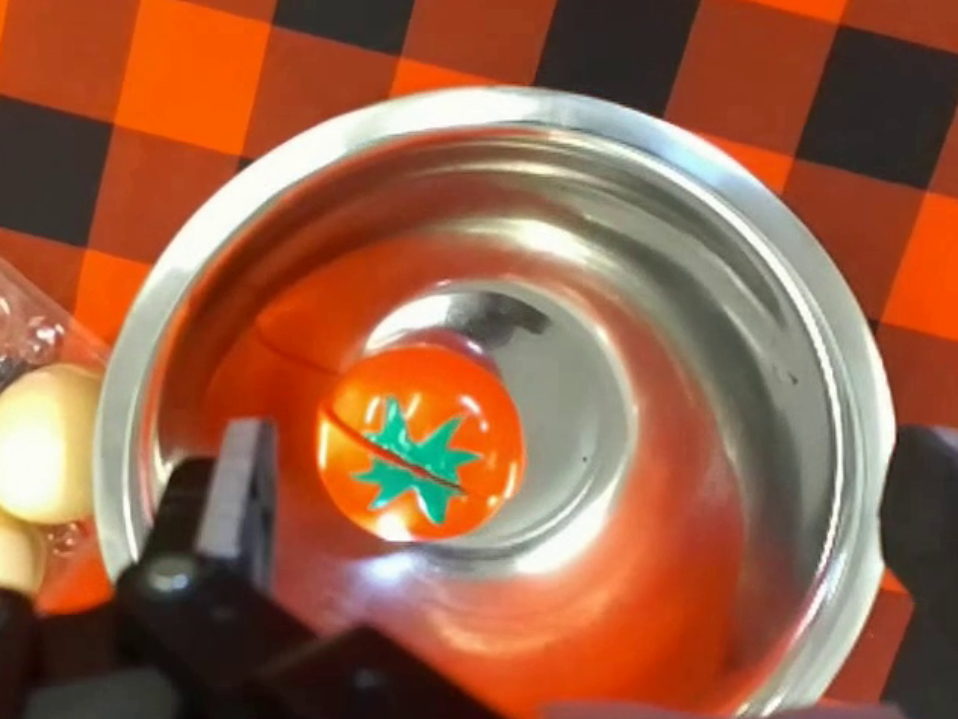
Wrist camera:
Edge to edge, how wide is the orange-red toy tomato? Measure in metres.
roughly 0.056 m

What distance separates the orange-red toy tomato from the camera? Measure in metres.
roughly 0.299 m

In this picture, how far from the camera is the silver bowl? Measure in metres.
roughly 0.311 m

